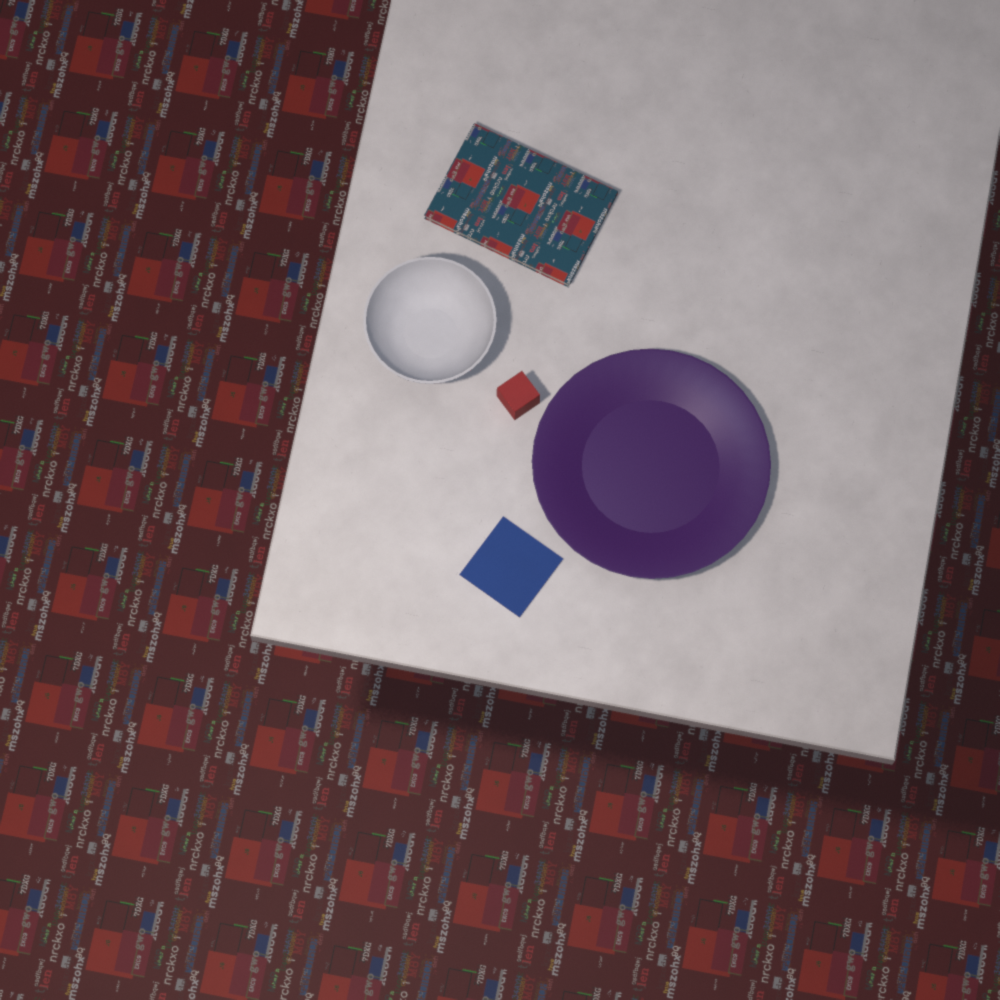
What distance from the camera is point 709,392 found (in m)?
3.757

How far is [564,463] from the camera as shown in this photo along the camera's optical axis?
3.737 m

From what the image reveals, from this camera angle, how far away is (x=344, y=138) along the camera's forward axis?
471.2cm

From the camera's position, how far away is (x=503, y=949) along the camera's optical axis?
4.412 meters

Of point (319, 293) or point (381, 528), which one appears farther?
point (319, 293)

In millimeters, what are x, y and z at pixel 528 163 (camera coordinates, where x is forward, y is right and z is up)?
(3828, 33, 389)

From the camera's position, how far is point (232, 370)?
462.2cm

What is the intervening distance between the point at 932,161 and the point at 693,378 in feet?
1.278

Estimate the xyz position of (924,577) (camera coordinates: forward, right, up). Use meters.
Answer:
(3.715, 0.476, -0.087)

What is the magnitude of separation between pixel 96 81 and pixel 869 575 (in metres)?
1.577

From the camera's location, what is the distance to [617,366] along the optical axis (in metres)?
3.761

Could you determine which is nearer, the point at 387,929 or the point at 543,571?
the point at 543,571

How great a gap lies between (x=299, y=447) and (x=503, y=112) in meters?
0.467

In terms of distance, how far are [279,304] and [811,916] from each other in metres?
1.125

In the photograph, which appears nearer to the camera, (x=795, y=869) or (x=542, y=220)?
(x=542, y=220)

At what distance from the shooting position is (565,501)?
12.215 ft

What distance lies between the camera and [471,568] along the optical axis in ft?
12.179

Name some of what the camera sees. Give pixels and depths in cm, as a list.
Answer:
- tile (511, 566): 371.3 cm
- plate (651, 463): 374.4 cm
